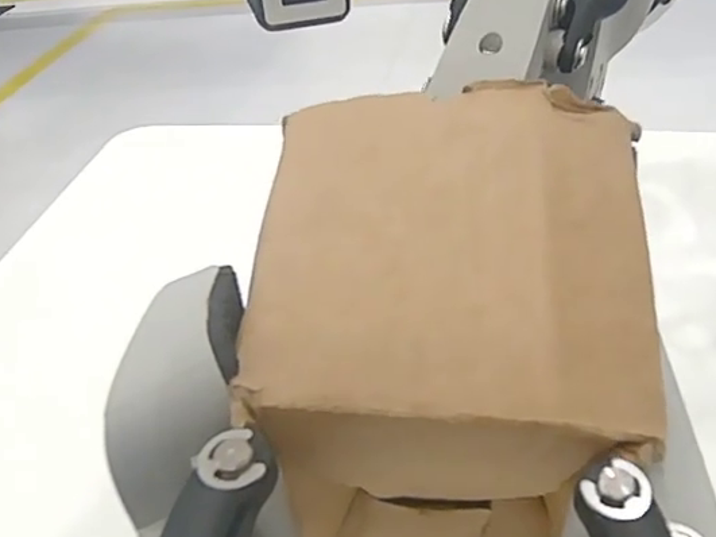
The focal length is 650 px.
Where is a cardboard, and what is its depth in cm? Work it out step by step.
Position in the image: (452, 336)
Opposite edges: (238, 374), (657, 333)
Size in the image = √((657 - 238)² + (374 - 333)²) = 421 px
Physical size ≈ 6.6 cm
Depth = focal length × physical size / size in the image = 650 × 6.6 / 421 = 10.2 cm
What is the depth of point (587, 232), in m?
0.108
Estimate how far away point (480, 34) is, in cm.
15.2
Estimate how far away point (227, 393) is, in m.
0.102
